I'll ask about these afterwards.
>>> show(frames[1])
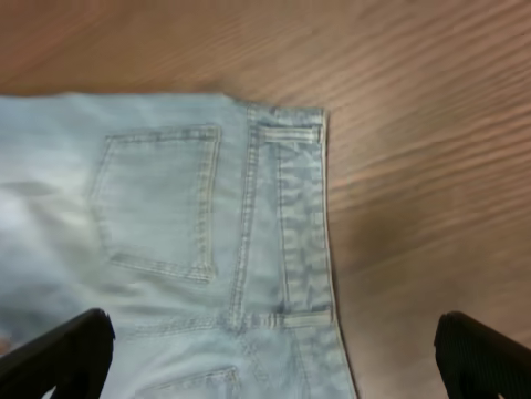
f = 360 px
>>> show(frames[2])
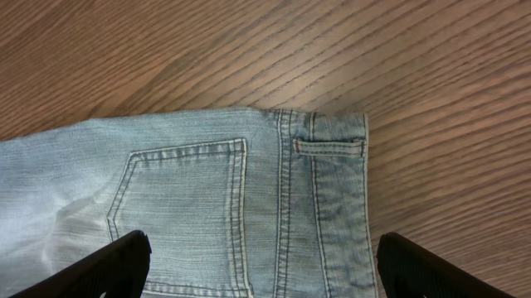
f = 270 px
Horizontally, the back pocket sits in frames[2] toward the left.
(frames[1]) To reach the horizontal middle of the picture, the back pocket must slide right.
